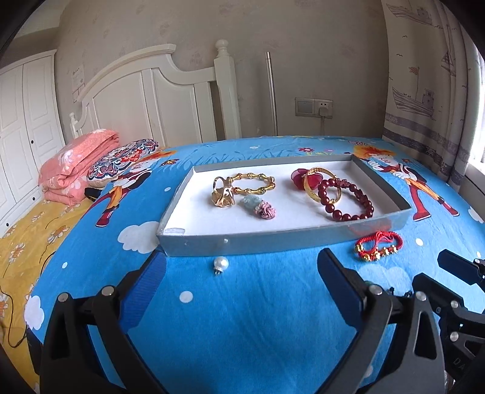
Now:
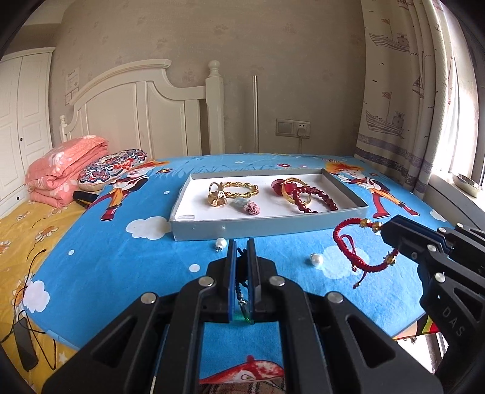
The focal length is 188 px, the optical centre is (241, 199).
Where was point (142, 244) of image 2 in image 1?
[131, 259]
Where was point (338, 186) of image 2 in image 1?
[372, 178]
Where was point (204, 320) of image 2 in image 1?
on the gripper
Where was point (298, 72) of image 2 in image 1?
[314, 46]
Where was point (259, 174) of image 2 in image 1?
[276, 163]
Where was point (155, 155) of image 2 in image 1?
[168, 142]
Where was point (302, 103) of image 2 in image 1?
[322, 79]
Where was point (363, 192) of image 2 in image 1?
[400, 184]
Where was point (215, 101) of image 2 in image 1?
[226, 81]
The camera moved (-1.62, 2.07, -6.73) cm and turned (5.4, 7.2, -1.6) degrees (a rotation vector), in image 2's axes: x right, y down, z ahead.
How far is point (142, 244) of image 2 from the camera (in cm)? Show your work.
Match in image 1: (131, 259)
Lens distortion: too large to triangulate
Depth by eye: about 22.7 cm
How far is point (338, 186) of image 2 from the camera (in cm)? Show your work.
Match in image 1: (372, 178)
Lens distortion: too large to triangulate
Depth by eye: about 33.0 cm
